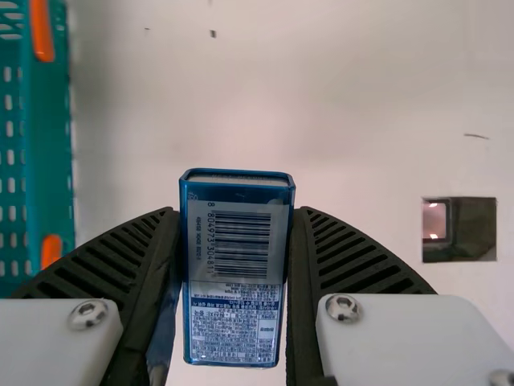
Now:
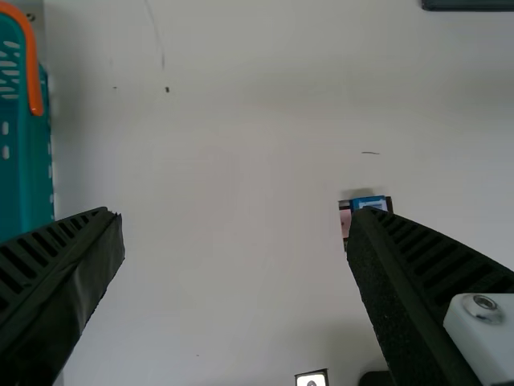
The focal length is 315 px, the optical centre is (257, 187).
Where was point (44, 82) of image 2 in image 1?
[61, 18]
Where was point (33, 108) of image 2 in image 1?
[39, 53]
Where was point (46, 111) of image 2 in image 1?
[62, 56]
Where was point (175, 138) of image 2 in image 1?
[219, 100]
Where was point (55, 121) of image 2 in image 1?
[75, 70]
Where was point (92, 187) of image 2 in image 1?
[117, 156]
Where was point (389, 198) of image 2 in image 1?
[492, 198]
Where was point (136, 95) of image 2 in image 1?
[174, 39]
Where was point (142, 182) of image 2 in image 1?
[176, 153]
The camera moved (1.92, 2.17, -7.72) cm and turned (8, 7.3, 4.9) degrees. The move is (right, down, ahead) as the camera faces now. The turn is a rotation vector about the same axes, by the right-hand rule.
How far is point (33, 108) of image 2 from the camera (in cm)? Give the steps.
Match in image 1: (39, 53)
Lens distortion: small
Corrected for the turn = (39, 53) rotated by (-8, -7.3, -4.9) degrees = (-24, 113)
Shift in x = -24 - 33 = -57 px
Pixels from centre = -24 - 257 = -281 px
Depth = (focal length × move right - pixels from centre × move ahead) / shift = (315 × 1.92 - (-281) × (-7.72)) / (-57) = (604.8 - 2169.32) / (-57) = -1564.52 / (-57) = 27.4 cm
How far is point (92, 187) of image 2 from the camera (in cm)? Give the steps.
Match in image 1: (117, 156)
Lens distortion: small
Corrected for the turn = (117, 156) rotated by (-8, -7.3, -4.9) degrees = (66, 214)
Shift in y = 214 - 187 = 27 px
Pixels from centre = 214 - 187 = 27 px
Depth = (focal length × move down - pixels from centre × move ahead) / shift = (315 × 2.17 - 27 × (-7.72)) / 27 = (683.55 - (-208.44)) / 27 = 891.99 / 27 = 33.0 cm
